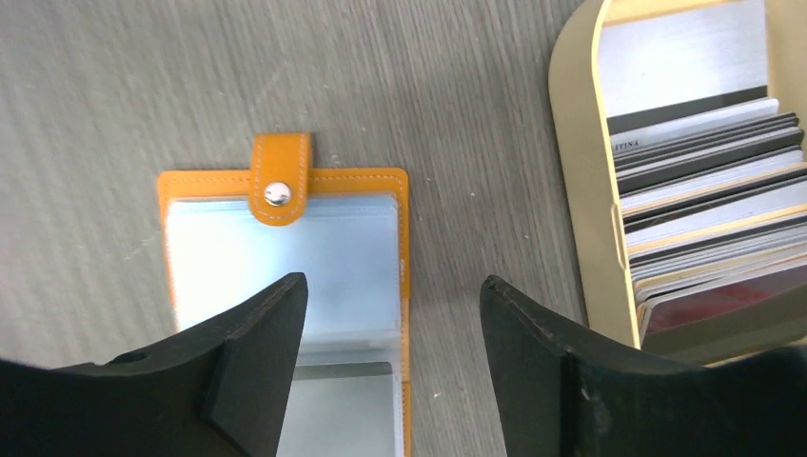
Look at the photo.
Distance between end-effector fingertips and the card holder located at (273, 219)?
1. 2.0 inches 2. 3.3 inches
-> 1.
